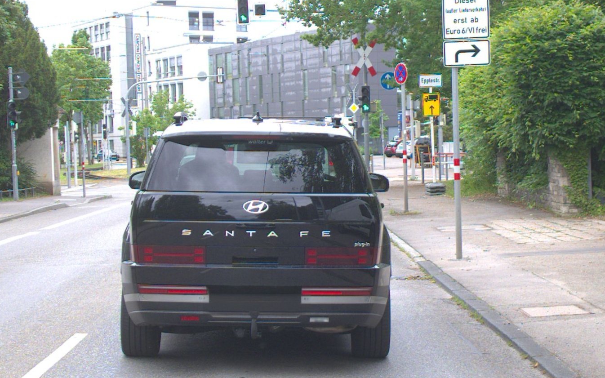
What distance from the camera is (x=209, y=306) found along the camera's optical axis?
9.73 meters

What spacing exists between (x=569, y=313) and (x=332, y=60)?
36558 mm

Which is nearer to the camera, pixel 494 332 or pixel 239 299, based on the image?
pixel 239 299

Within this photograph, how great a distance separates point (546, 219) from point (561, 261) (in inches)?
371

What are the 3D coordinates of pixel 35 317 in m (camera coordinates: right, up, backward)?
(-2.33, -1.12, -13.40)

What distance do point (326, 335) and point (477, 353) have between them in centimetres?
201

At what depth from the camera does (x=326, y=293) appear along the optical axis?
384 inches

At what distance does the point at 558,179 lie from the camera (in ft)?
97.0

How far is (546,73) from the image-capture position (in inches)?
1084

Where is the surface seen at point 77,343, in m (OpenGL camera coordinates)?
(-1.70, -1.16, -11.62)

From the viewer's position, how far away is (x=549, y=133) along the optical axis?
91.3 ft

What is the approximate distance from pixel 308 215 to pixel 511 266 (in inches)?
358

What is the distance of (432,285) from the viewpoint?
678 inches

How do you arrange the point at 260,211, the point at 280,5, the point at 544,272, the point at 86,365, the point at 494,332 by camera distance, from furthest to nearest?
the point at 280,5 → the point at 544,272 → the point at 494,332 → the point at 86,365 → the point at 260,211

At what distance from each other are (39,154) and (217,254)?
48.6 metres

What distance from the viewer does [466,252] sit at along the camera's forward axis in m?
21.0

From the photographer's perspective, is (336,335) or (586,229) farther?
(586,229)

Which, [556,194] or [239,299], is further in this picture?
[556,194]

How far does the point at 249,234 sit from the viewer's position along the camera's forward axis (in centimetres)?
973

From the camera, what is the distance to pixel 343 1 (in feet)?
151

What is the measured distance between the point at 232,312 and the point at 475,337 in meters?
3.19

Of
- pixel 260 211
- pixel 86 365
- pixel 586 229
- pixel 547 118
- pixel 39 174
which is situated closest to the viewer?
pixel 260 211

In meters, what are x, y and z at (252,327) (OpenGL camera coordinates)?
(-0.32, -0.87, -9.75)
